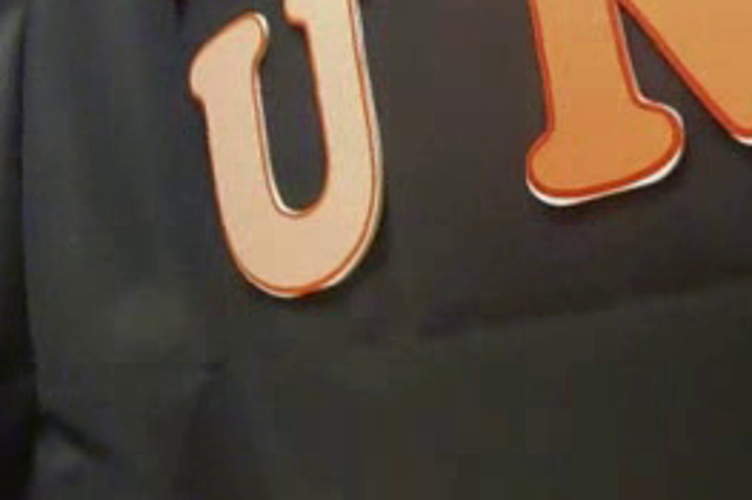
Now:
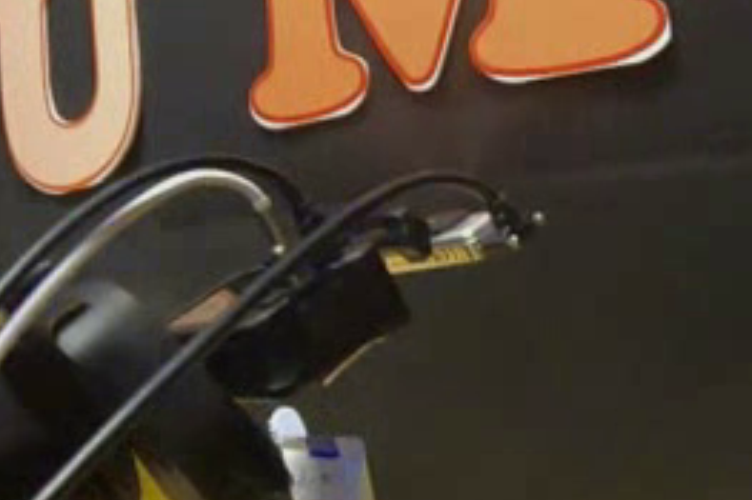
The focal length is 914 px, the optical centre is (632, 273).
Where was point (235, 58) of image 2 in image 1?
[503, 120]
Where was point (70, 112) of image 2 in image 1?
[297, 200]
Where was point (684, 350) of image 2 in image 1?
out of view
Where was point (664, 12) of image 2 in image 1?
out of view
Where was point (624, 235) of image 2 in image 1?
out of view
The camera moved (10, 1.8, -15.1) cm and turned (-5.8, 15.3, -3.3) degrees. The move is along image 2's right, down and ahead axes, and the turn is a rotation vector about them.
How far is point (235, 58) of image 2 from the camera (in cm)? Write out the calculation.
Match in image 1: (503, 120)
Lens distortion: too large to triangulate
Depth by eye ≈ 70.8 cm
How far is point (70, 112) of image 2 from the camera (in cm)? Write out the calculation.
Match in image 1: (297, 200)
Lens distortion: too large to triangulate
Depth by eye ≈ 79.1 cm
